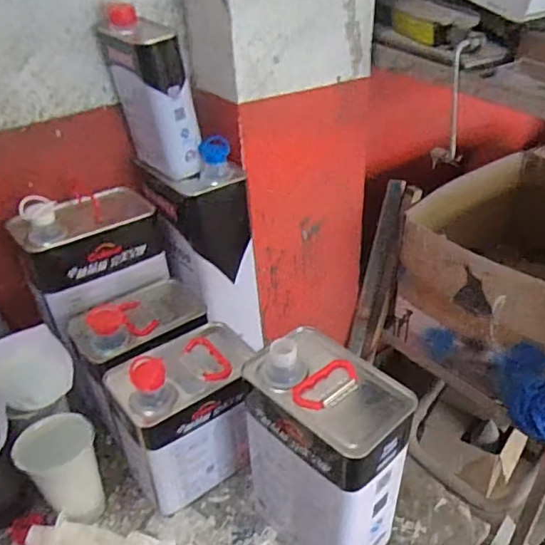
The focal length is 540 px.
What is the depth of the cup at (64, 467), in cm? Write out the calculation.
Edges: (72, 412), (72, 520)
Actual size ≈ 13.2 cm
Size in the image = 520 - 412 = 108 px
Distance from the camera = focal length · actual size / size in the image = 540 · 13.2 / 108 = 66.0 cm
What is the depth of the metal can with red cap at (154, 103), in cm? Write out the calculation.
Edges: (125, 2), (184, 179)
Actual size ≈ 24.9 cm
Size in the image = √((184 - 125)² + (179 - 2)²) = 187 px
Distance from the camera = focal length · actual size / size in the image = 540 · 24.9 / 187 = 71.9 cm
